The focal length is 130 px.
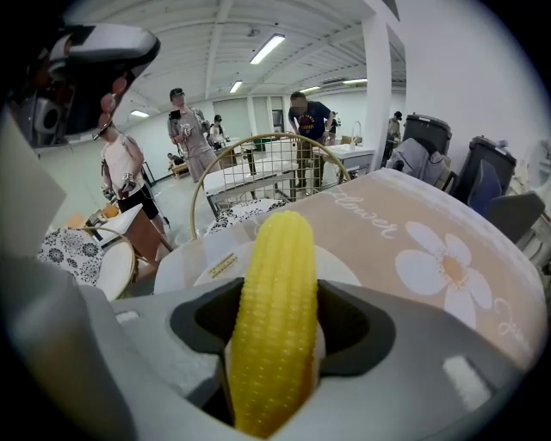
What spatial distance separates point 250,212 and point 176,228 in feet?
6.369

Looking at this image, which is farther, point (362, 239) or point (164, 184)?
point (164, 184)

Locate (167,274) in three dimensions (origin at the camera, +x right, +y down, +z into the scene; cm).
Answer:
(-13.7, 7.3, 12.2)

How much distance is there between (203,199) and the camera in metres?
2.365

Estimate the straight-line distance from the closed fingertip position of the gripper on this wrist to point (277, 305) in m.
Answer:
0.041

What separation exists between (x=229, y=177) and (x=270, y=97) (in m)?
5.669

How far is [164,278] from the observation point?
118mm

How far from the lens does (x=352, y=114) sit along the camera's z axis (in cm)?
378.2

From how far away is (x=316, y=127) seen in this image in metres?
1.479

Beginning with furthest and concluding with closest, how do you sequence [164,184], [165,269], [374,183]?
[164,184] > [374,183] > [165,269]

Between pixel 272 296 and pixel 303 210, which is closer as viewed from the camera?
pixel 272 296

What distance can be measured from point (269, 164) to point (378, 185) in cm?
89.5

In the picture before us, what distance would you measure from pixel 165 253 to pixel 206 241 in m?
1.525

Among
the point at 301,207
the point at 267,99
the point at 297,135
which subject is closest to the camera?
the point at 301,207

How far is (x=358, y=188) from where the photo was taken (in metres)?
0.242

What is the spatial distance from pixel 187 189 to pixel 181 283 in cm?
362.7

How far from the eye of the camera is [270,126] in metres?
5.124

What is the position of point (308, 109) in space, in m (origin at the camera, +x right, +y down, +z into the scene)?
(0.370, -1.296, 1.305)

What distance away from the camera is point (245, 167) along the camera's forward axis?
1004mm

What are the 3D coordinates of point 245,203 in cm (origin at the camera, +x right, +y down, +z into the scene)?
(-13.2, -4.8, 51.2)

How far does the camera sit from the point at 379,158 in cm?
138.2

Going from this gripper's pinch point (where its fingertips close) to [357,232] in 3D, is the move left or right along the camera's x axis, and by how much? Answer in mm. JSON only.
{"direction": "right", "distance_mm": 111}

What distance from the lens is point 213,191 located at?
2.475 ft

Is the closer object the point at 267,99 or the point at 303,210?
the point at 303,210

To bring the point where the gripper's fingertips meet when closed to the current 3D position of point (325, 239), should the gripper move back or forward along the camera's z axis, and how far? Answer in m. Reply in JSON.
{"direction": "forward", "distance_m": 0.044}

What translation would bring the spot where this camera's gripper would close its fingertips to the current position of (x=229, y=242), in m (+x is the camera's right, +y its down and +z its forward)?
(-0.054, -0.019, 0.046)

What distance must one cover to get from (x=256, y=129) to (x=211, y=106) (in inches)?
81.15
